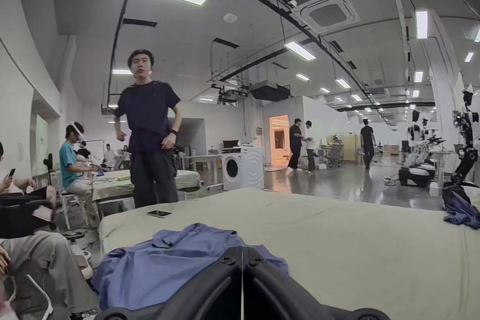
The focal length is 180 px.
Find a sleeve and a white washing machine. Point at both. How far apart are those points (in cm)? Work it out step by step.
Sleeve: at (171, 97), depth ≈ 129.8 cm
White washing machine: at (243, 168), depth ≈ 320.1 cm
Gap across the image ≈ 78.8 cm
Depth gap = 320.1 - 129.8 = 190.3 cm
Straight-line distance = sqrt(gap across the image^2 + depth gap^2) = sqrt(78.8^2 + 190.3^2) = 206.0 cm
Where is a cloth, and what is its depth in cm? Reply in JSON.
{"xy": [145, 104], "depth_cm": 119.1}
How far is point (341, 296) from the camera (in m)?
0.30
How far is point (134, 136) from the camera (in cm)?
122.8
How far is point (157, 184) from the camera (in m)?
1.31
